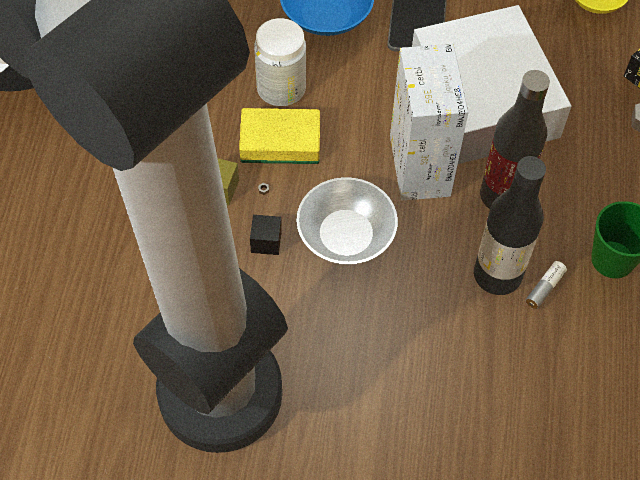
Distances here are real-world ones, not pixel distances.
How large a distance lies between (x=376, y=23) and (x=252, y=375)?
0.593 meters

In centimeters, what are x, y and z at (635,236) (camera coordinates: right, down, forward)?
(38.3, -0.4, 135.9)

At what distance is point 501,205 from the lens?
122.4 cm

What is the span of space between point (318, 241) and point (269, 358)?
0.592 ft

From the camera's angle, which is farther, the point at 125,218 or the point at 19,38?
the point at 125,218

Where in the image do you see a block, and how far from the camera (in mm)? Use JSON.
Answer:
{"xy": [265, 234], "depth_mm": 1349}

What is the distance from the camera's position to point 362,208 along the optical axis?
55.13 inches

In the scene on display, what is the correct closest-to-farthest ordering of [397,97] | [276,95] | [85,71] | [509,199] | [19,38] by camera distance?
1. [85,71]
2. [19,38]
3. [509,199]
4. [397,97]
5. [276,95]

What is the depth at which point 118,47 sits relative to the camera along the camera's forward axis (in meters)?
0.736

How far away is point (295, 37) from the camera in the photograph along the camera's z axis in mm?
1408

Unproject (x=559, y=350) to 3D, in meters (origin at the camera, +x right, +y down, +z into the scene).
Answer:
(0.282, 0.130, 1.315)

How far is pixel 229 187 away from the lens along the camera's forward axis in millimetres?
1384

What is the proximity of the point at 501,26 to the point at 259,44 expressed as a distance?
0.324 meters

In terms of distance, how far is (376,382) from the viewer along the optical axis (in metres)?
1.292

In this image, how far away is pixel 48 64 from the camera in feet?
2.461

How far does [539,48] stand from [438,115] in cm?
26.5

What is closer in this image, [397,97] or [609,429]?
[609,429]

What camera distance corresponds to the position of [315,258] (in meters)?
1.373
